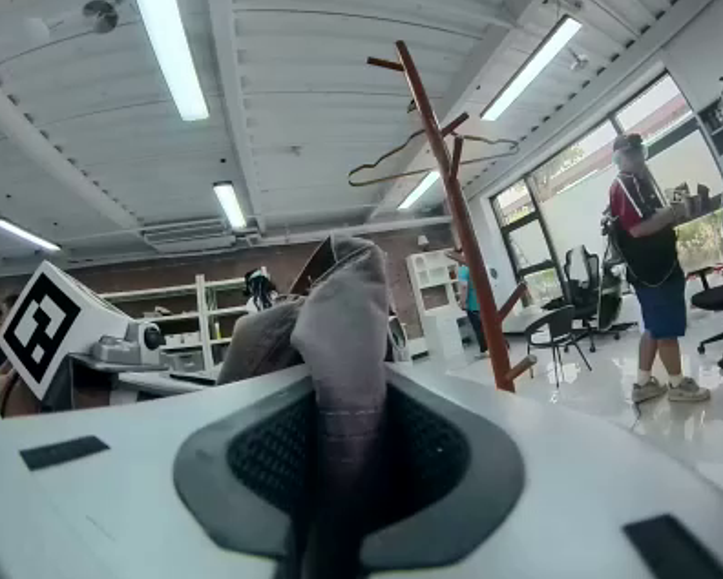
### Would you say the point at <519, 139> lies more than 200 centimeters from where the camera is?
yep

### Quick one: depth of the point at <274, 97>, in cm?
188.5 centimeters

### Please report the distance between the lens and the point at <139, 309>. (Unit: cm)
372.8 centimeters

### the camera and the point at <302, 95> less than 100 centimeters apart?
nope

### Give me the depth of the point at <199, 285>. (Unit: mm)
3815 millimeters

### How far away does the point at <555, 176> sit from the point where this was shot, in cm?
335.4 centimeters

